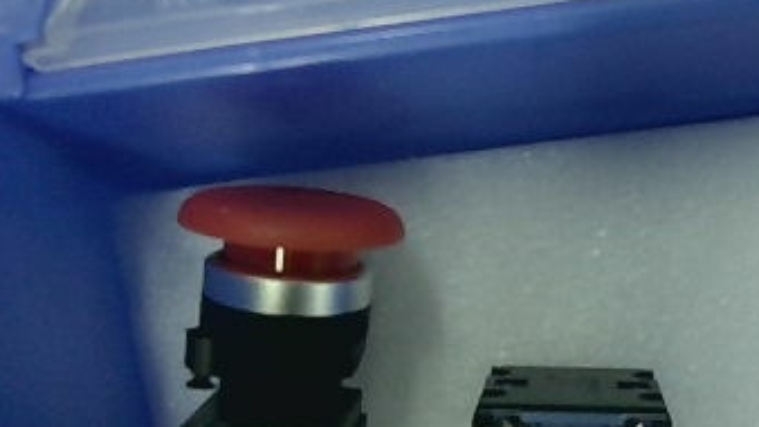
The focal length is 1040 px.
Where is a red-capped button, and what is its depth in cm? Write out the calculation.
Location: (293, 232)
Edges: (182, 225), (401, 239)
Size in the image = √((401 - 182)² + (239 - 225)²) = 219 px
Real size ≈ 3.8 cm
Distance = focal length · real size / size in the image = 1040 · 3.8 / 219 = 18.0 cm
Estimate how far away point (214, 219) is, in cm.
17.5
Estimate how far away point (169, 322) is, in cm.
20.9
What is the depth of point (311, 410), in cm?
18.1
